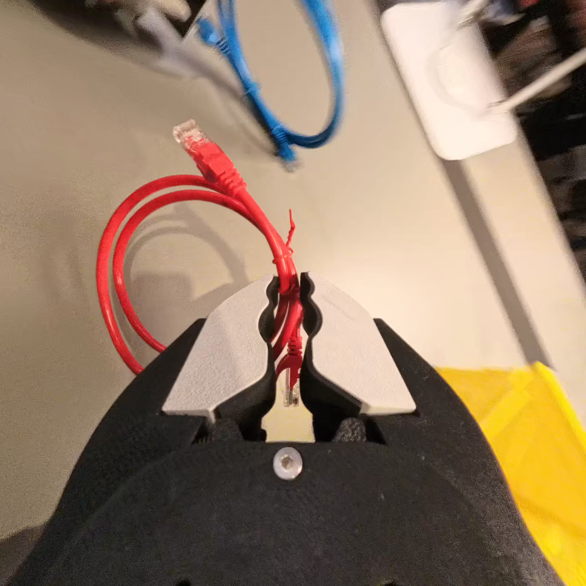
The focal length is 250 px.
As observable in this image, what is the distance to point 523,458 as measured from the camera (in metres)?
0.266

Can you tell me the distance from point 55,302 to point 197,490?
0.230 meters

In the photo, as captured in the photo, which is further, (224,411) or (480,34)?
(480,34)

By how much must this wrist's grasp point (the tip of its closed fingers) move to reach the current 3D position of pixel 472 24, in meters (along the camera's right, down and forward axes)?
(0.279, -0.408, 0.237)

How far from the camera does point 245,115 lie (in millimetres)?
261

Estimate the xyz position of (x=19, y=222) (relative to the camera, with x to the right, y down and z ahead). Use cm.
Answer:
(-21.6, -5.6, 19.4)

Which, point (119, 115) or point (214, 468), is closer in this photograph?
point (214, 468)

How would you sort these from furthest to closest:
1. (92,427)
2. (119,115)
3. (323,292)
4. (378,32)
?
1. (378,32)
2. (119,115)
3. (92,427)
4. (323,292)

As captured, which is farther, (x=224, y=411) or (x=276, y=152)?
(x=276, y=152)

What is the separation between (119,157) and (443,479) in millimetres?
299

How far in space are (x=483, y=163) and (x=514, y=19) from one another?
1797 mm

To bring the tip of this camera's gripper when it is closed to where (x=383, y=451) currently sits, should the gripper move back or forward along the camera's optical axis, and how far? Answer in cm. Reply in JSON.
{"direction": "back", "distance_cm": 9.3}

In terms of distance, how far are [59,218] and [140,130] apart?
107mm

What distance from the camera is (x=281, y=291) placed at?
13.4 centimetres

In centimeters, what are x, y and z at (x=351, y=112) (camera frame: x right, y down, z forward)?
(7.2, -22.2, 30.3)

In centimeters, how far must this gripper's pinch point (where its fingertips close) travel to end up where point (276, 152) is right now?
19.1

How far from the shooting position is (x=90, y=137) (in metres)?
0.216

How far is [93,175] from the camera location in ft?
0.700

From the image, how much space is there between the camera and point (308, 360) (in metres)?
0.077

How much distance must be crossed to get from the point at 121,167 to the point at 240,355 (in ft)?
0.781

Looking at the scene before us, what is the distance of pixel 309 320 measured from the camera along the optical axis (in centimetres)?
10.6

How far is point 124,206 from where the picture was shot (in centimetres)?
14.9

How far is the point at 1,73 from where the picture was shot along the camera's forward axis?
7.92 inches

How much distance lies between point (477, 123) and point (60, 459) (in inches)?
24.14

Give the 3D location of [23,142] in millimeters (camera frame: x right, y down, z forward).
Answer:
(-220, -123, 201)

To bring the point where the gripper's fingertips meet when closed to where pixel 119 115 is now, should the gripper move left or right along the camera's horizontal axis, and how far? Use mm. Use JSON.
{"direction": "left", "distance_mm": 157}

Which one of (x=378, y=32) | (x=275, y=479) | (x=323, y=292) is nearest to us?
(x=275, y=479)
